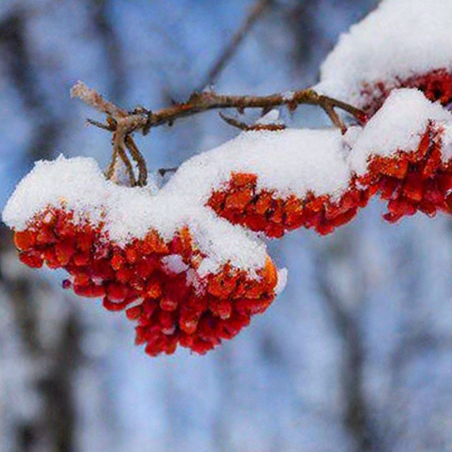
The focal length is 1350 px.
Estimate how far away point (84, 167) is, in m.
0.516
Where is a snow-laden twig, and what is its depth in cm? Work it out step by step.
Position in the image: (190, 108)
Edges: (88, 122), (362, 111)
Span in the image = sqrt((362 - 88)^2 + (122 - 111)^2) = 274 px
Actual span: about 10.9 cm
Distance = focal length * actual span / span in the image = 1350 * 10.9 / 274 = 53.7 cm
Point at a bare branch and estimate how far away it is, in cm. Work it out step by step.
Position in the image: (252, 126)
Edges: (220, 116), (283, 129)
Span in the image = sqrt((283 - 220)^2 + (129 - 116)^2) = 64 px
Actual span: about 2.6 cm
Distance = focal length * actual span / span in the image = 1350 * 2.6 / 64 = 54.8 cm
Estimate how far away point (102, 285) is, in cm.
51.3
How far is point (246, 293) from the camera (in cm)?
50.9
